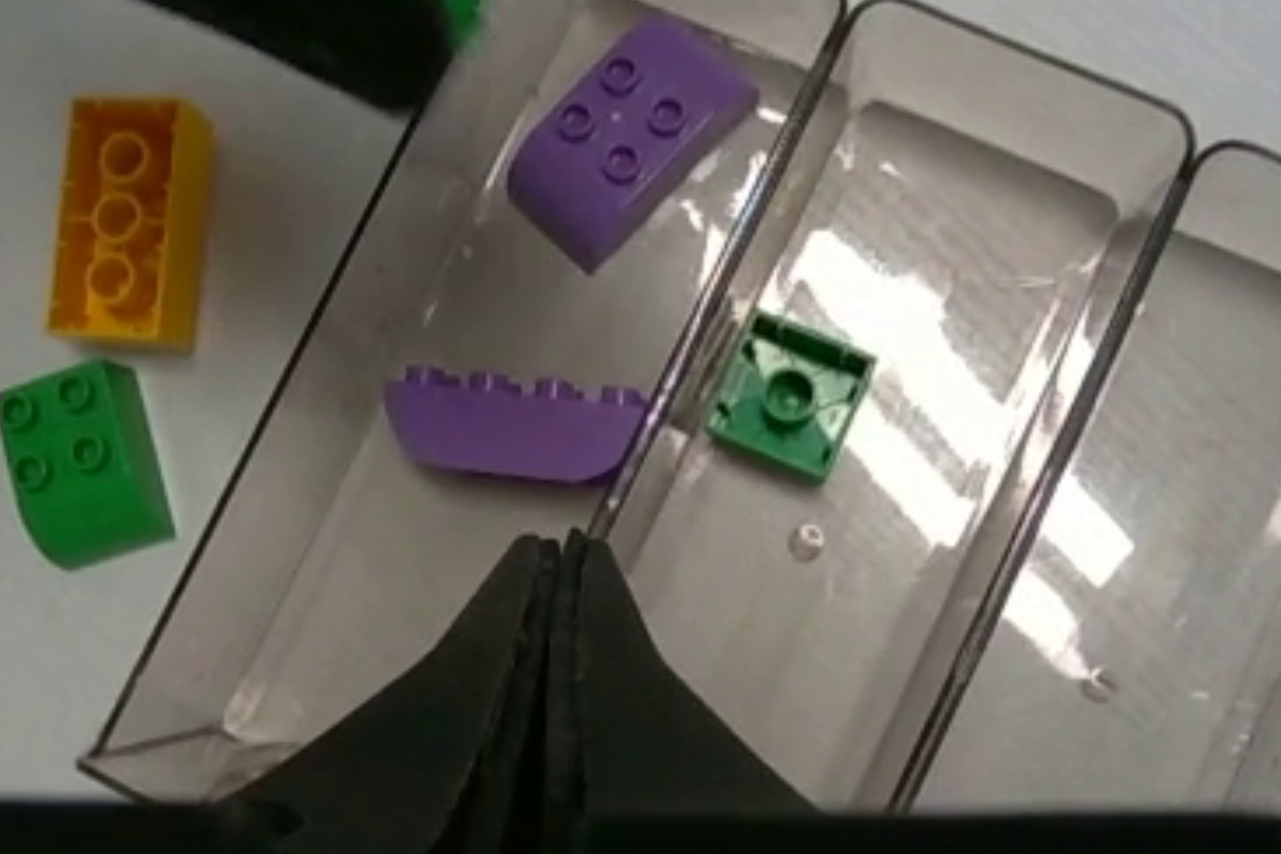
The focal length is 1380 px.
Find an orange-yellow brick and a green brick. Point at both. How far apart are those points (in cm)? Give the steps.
Orange-yellow brick: pixel (141, 155), depth: about 36.4 cm
Green brick: pixel (78, 442), depth: about 34.8 cm
Difference across the image: about 7.7 cm
Depth difference = 36.4 - 34.8 = 1.6 cm
Distance = sqrt(difference across the image^2 + depth difference^2) = sqrt(7.7^2 + 1.6^2) = 7.9 cm
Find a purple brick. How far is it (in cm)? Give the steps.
Location: (663, 99)
Edge pixels: (540, 225), (712, 45)
Size in the image = sqrt((712 - 540)^2 + (225 - 45)^2) = 249 px
True size: about 6.2 cm
Depth = focal length * true size / size in the image = 1380 * 6.2 / 249 = 34.4 cm
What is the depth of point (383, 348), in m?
0.36
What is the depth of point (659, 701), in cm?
9.8
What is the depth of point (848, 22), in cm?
29.8
